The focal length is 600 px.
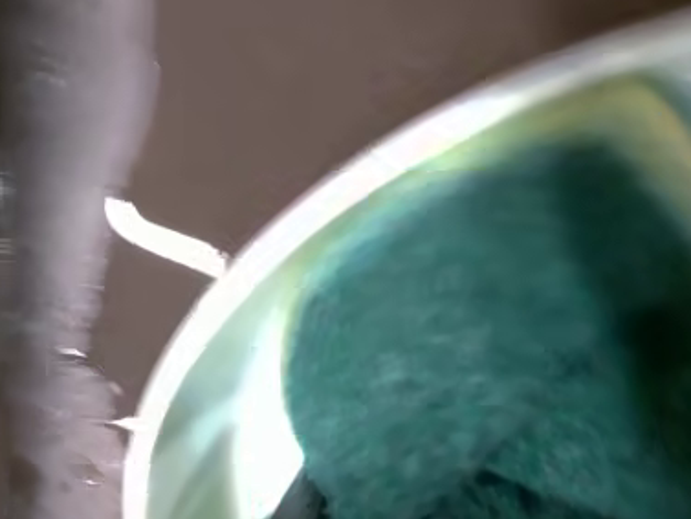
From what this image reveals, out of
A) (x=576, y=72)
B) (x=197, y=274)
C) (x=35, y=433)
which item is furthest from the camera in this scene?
(x=35, y=433)

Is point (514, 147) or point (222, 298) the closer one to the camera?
point (514, 147)

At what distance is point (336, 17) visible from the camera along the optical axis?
0.072 meters

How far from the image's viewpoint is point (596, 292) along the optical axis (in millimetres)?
72

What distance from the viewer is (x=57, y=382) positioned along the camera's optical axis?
11.0 cm

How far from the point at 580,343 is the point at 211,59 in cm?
5.8

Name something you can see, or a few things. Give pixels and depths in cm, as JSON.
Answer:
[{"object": "sponge", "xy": [552, 358], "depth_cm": 7.1}]

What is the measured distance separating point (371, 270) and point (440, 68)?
0.026 meters

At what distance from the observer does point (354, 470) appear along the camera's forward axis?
0.071 meters

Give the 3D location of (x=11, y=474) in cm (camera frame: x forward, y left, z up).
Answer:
(12.5, 6.9, -4.5)

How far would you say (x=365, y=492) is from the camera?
0.071m

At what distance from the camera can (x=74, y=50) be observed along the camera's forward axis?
0.254 feet

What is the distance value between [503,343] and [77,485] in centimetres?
9.9

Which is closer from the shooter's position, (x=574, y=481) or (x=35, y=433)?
(x=574, y=481)

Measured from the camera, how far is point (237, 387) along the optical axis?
103 millimetres

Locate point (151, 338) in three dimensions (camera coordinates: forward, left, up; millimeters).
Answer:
(102, 33, -13)

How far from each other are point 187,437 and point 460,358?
6.3 centimetres

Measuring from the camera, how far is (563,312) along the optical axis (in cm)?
7.1
